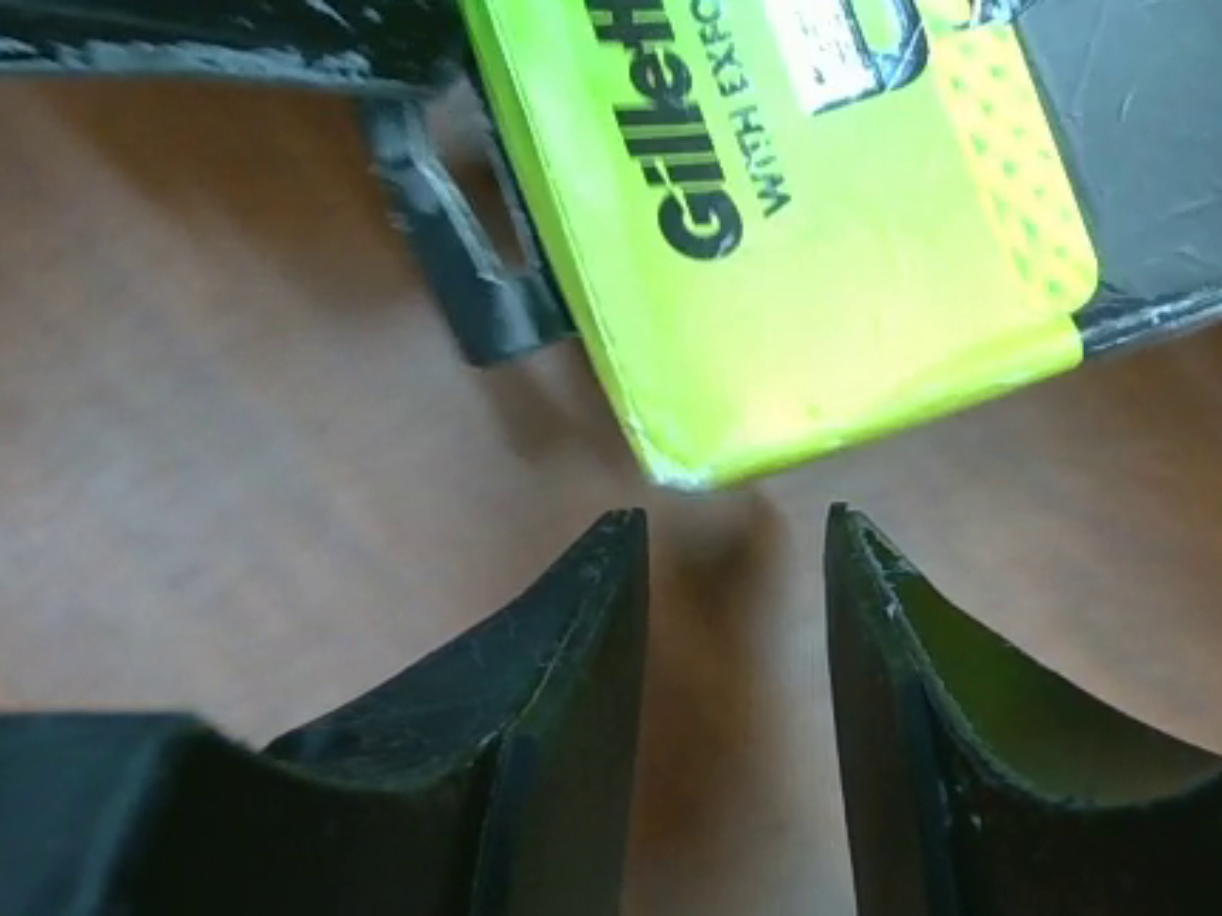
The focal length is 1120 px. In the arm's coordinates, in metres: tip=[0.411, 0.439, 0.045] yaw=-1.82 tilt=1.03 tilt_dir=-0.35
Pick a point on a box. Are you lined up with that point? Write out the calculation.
Box: at (942, 55)
Where the gripper would land, going straight down: (707, 538)
Offset right in the picture ≈ 0.012 m
Offset up in the picture ≈ 0.044 m
Picture right, in the arm's axes = (cos(yaw), sin(yaw)) = (cos(-1.82), sin(-1.82)) = (-0.247, -0.969)
Picture up, in the arm's axes = (-sin(yaw), cos(yaw)) = (0.969, -0.247)
Move = offset right * picture right + offset up * picture up = 0.012 * (-0.247, -0.969) + 0.044 * (0.969, -0.247) = (0.040, -0.022) m
New position = tip + move = (0.411, 0.439) + (0.040, -0.022) = (0.451, 0.417) m
Distance to move = sqrt(0.040^2 + (-0.022)^2) = 0.046 m
Lined up (within 0.02 m)? 0.046 >= 0.02, so no
